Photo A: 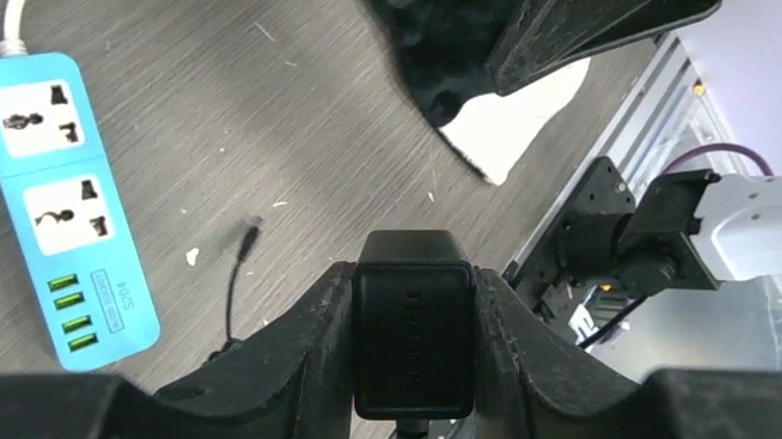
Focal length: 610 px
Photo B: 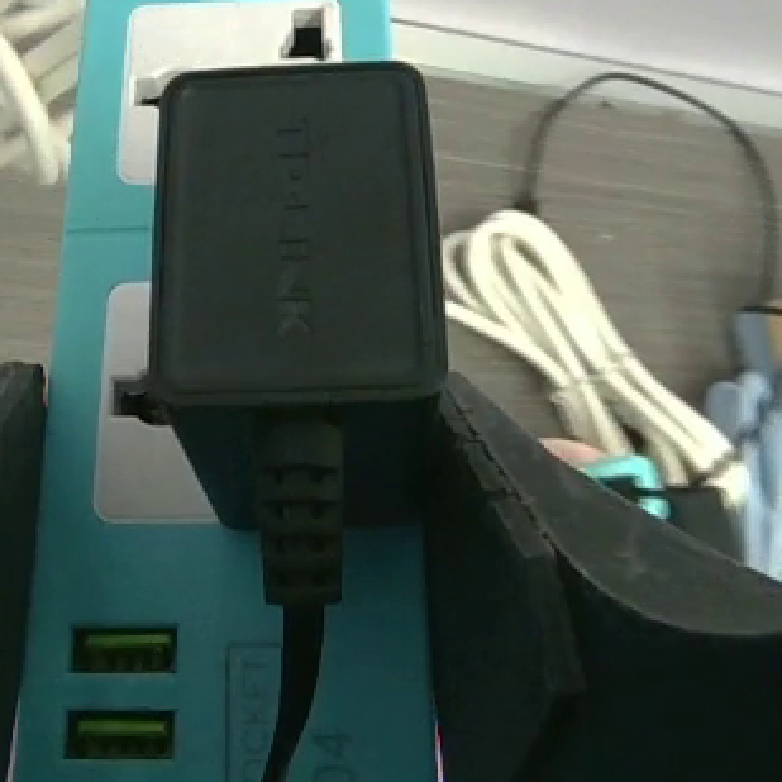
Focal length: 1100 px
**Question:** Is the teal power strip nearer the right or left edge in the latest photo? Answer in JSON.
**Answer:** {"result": "left"}

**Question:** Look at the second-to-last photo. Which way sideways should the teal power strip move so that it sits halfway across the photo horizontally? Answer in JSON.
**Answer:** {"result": "right"}

